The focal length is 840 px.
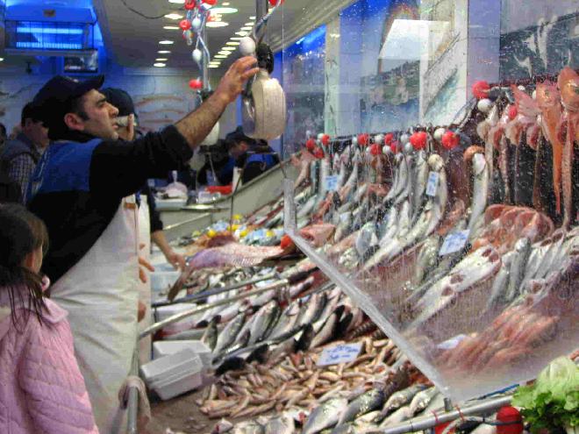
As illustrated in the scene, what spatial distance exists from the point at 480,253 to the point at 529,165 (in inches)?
12.5

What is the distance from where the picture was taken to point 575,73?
2143mm

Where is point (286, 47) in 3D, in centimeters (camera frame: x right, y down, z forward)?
(-2, -96, 475)

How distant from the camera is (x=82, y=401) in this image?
2.23 m

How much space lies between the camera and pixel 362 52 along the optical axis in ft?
11.6

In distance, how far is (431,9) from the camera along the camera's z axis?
279 centimetres

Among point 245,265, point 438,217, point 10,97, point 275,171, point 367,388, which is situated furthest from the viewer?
point 10,97

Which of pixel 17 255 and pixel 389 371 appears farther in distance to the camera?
pixel 389 371

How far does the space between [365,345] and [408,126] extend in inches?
50.4

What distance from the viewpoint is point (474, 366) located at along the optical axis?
238 centimetres

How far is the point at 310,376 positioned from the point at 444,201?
4.55 feet

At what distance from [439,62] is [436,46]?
58mm

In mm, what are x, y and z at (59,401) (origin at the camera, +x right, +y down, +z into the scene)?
(-600, 483, 2182)

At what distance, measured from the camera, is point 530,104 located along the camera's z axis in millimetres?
2348

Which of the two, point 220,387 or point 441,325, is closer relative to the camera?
point 441,325

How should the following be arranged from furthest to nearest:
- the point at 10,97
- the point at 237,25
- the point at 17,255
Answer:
the point at 10,97
the point at 237,25
the point at 17,255

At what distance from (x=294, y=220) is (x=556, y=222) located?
237 centimetres

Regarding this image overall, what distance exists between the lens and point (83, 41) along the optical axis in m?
14.4

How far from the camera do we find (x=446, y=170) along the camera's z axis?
2738mm

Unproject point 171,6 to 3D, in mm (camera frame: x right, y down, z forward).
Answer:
(-1356, -2420, 9617)

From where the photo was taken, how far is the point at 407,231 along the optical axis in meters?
2.95

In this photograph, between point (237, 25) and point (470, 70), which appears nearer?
point (470, 70)

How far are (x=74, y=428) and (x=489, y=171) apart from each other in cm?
138
